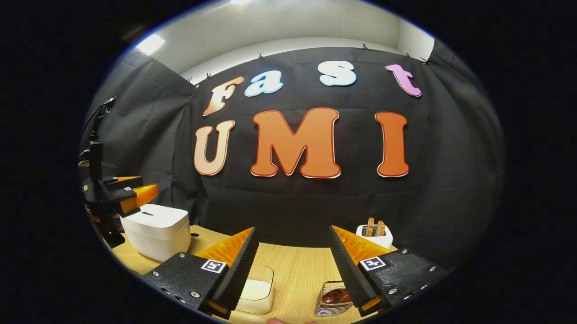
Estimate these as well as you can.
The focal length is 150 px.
How far back from the lens is pixel <350, 172> in centimetres?
50.8 cm
I'm checking: the white toaster seen at <374, 234> further than 20 cm from the camera?
yes
Which is at less depth: the wooden table seen at <297, 270> or pixel <363, 173>?
the wooden table seen at <297, 270>
Who is nearer to the camera, pixel <172, 137> or pixel <254, 143>?
pixel <254, 143>
Relative to the camera, is pixel <411, 195> farther off than pixel <224, 227>?
no
depth of pixel <247, 127>
(Unit: centimetres)
59.8 cm
